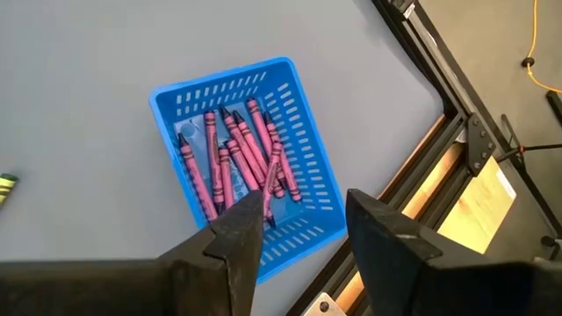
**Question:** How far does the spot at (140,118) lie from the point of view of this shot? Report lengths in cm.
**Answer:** 23.6 centimetres

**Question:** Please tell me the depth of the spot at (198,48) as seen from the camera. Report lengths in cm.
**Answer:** 25.8 centimetres

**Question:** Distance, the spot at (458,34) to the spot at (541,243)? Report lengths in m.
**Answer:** 1.447 metres

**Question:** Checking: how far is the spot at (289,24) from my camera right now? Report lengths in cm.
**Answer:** 29.5 centimetres

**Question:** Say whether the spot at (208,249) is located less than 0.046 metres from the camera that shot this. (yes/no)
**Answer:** No

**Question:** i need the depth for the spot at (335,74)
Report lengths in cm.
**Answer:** 31.2 centimetres

